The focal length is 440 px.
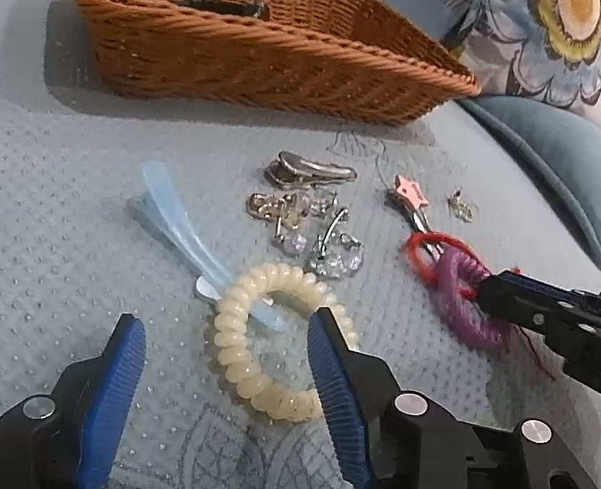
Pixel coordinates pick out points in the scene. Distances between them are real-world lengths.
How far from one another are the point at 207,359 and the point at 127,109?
0.465ft

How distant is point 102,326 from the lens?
0.125 m

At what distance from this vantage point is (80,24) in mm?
257

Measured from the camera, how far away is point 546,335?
0.170 metres

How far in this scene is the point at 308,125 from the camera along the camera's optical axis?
10.43 inches

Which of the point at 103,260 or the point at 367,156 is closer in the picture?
the point at 103,260

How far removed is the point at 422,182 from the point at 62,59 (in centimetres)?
24.0

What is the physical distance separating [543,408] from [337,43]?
218 mm

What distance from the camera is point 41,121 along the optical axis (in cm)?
17.4

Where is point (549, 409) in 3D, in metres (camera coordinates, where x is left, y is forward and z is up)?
(-0.130, 0.185, -0.084)

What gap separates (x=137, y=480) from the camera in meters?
0.100

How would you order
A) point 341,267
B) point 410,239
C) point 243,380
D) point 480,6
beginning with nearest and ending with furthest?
1. point 243,380
2. point 341,267
3. point 410,239
4. point 480,6

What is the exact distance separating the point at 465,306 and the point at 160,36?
7.55 inches

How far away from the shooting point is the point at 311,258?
184mm

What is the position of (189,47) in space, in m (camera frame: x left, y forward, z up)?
(0.051, 0.189, 0.094)

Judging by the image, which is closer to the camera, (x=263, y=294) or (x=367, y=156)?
(x=263, y=294)

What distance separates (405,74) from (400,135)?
0.249 ft

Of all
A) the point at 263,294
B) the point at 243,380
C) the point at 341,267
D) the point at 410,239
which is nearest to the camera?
the point at 243,380

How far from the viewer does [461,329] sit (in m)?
0.191

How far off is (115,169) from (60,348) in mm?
88

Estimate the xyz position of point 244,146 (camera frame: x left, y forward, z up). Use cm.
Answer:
(2.9, 22.2, 5.1)

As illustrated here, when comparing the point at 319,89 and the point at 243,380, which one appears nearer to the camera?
the point at 243,380

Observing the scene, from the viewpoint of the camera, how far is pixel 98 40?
180 millimetres
